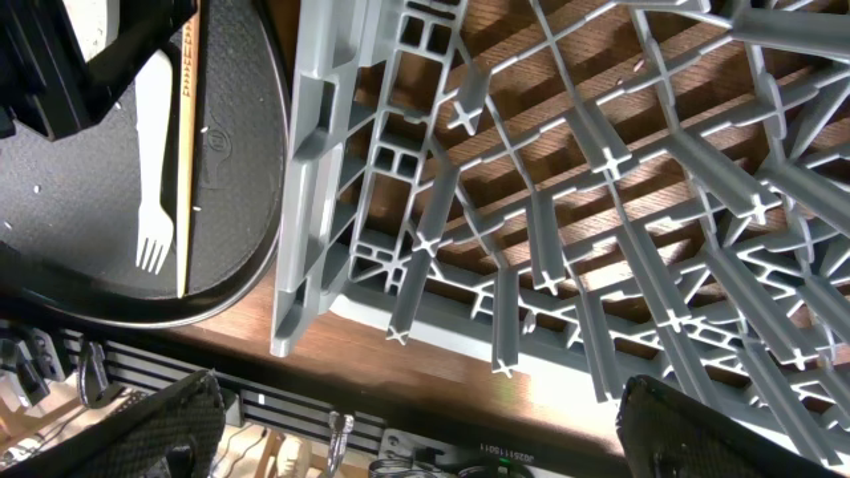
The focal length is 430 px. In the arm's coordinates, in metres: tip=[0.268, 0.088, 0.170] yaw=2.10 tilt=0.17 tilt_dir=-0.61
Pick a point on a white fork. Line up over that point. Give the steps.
White fork: pixel (154, 75)
Spot straight below the gripper: (470, 158)
Offset right in the image: about -0.191 m
Offset up in the image: about 0.039 m
Image right, in the arm's axes = (cos(yaw), sin(yaw)) = (cos(2.10), sin(2.10)) = (-0.505, 0.863)
Image up, in the arm's axes = (-sin(yaw), cos(yaw)) = (-0.863, -0.505)
Move = offset right * image right + offset up * image up = -0.191 * (-0.505, 0.863) + 0.039 * (-0.863, -0.505) = (0.063, -0.185) m
Goal = tip + move = (0.268, 0.088) + (0.063, -0.185) = (0.331, -0.097) m
Distance to move = sqrt(0.063^2 + (-0.185)^2) = 0.195 m
Already lined up (within 0.02 m)? 0.195 >= 0.02, so no
